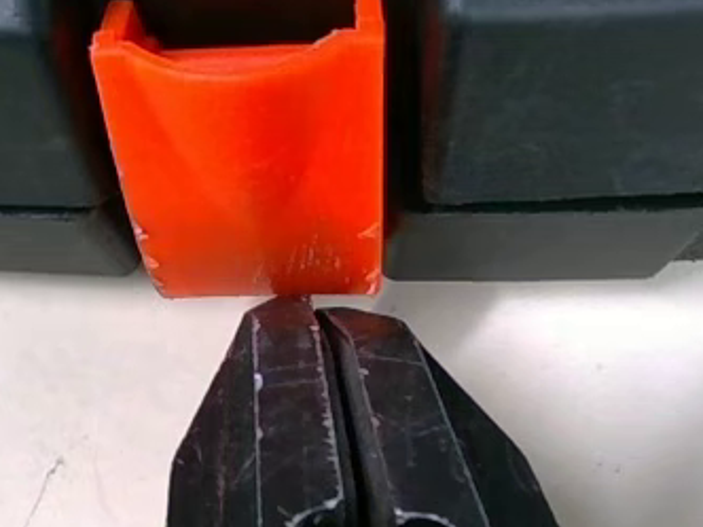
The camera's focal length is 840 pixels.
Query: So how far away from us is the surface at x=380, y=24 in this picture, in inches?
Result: ~3 inches
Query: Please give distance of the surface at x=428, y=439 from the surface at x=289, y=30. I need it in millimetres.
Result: ~38 millimetres
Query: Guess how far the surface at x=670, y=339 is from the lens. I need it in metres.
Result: ~0.11 metres
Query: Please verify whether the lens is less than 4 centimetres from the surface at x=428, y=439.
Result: no
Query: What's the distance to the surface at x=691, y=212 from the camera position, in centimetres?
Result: ~9 centimetres
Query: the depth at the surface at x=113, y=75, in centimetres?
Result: ~7 centimetres
